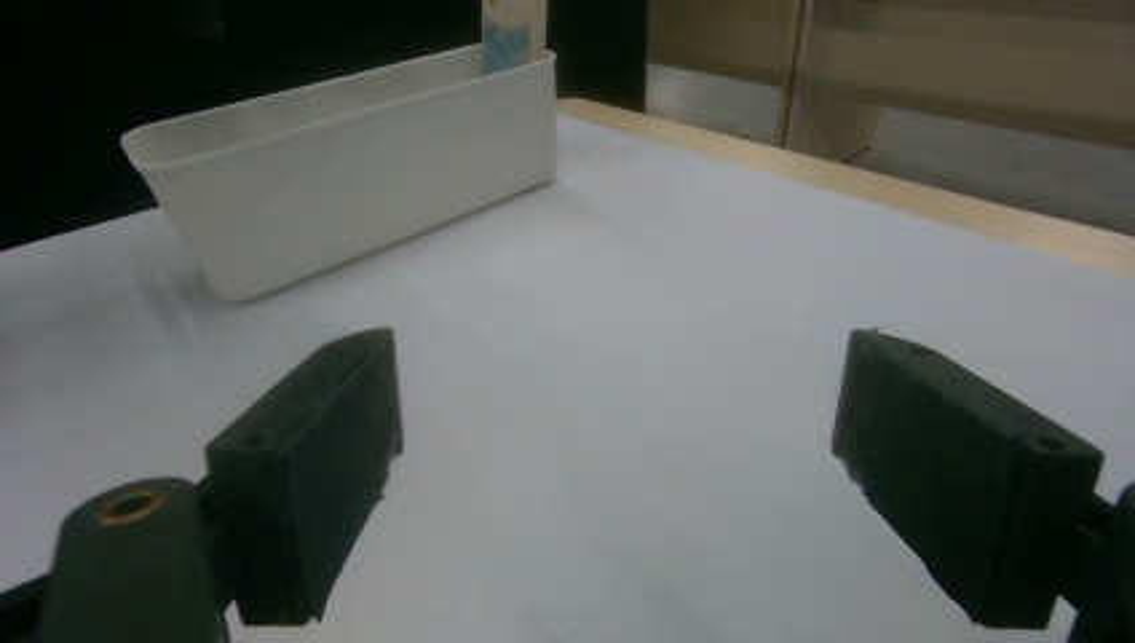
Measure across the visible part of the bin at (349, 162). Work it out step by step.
Real size: about 26.1 cm
Edge pixels: (171, 222), (554, 85)
Size in the image = sqrt((554 - 171)^2 + (222 - 85)^2) = 407 px
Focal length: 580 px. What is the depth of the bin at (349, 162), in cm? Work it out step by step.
Distance from the camera = focal length * real size / size in the image = 580 * 26.1 / 407 = 37.2 cm
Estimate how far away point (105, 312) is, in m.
0.368
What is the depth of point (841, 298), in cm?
31.7
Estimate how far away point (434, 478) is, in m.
0.243
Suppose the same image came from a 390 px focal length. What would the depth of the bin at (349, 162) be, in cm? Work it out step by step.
Distance from the camera = focal length * real size / size in the image = 390 * 26.1 / 407 = 25.0 cm
